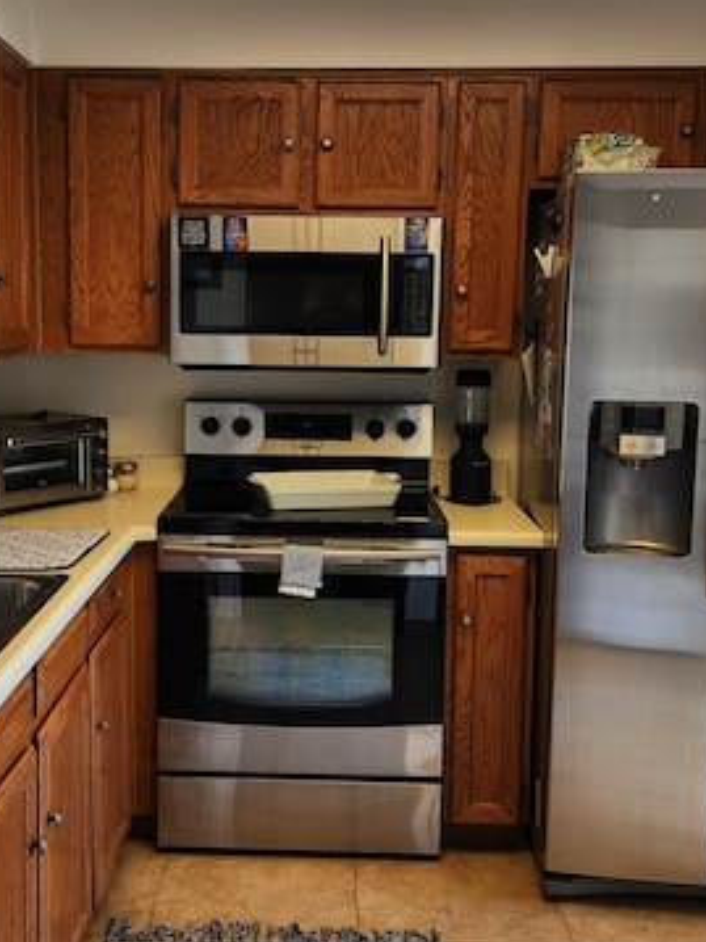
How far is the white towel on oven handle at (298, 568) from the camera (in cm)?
261.1
